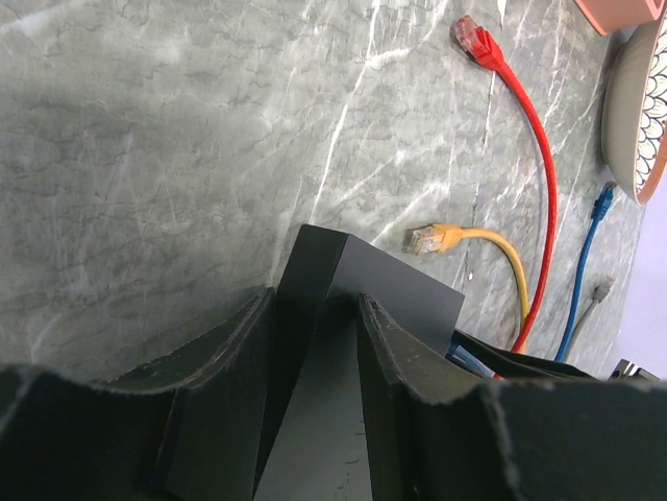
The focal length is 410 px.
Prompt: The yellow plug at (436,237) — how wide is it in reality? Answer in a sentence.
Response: For the yellow plug at (436,237), the width is 15 mm.

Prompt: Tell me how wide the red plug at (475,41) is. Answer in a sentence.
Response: To grasp the red plug at (475,41), the gripper must open about 14 mm.

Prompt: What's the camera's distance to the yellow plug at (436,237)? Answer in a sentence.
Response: Looking through the camera, the yellow plug at (436,237) is about 208 mm away.

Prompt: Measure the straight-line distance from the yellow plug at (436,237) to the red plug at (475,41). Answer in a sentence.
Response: The distance from the yellow plug at (436,237) to the red plug at (475,41) is 103 mm.

